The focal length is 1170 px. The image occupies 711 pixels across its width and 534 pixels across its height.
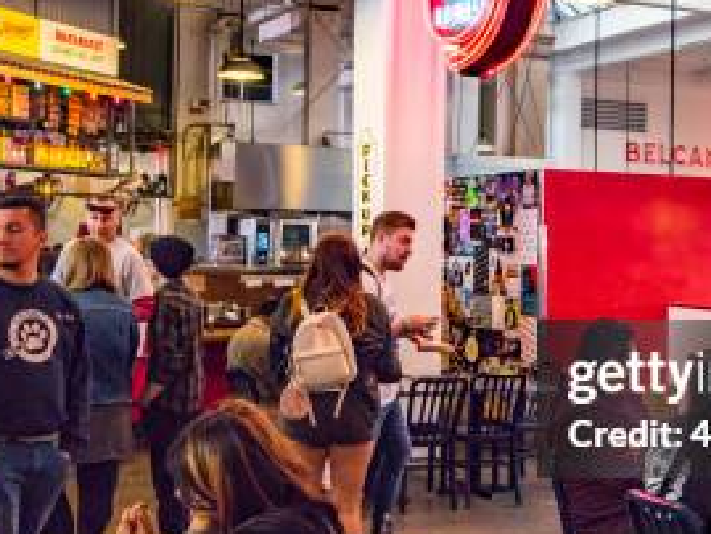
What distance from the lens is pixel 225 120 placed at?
650 inches

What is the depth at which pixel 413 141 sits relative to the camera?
8204mm

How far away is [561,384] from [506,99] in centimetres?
1156

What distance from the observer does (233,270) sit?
10533 mm

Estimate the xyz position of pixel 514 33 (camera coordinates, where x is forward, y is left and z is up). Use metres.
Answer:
(7.06, -0.97, 1.43)

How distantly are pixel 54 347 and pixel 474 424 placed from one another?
383 cm

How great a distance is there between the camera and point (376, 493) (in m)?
6.16

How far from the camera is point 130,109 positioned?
9.79 m

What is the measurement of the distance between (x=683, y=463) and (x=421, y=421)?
3759mm

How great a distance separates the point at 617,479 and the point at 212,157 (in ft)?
34.3

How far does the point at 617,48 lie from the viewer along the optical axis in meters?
17.1

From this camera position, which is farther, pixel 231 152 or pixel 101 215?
pixel 231 152

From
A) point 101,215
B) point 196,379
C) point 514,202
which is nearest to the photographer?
point 196,379

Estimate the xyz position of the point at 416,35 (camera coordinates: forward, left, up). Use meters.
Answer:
(8.17, -0.43, 1.64)

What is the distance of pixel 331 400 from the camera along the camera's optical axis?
16.2 ft

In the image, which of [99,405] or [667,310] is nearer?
[99,405]

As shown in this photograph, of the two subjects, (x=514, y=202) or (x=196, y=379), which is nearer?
(x=196, y=379)

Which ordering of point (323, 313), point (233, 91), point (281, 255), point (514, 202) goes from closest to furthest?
point (323, 313), point (514, 202), point (281, 255), point (233, 91)

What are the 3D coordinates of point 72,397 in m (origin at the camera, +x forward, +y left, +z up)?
(4.64, 1.11, -0.51)

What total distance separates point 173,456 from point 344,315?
8.68 feet

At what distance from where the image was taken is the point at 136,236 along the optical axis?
1210 centimetres

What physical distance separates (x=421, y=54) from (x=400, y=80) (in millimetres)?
257

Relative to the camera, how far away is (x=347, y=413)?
4951mm
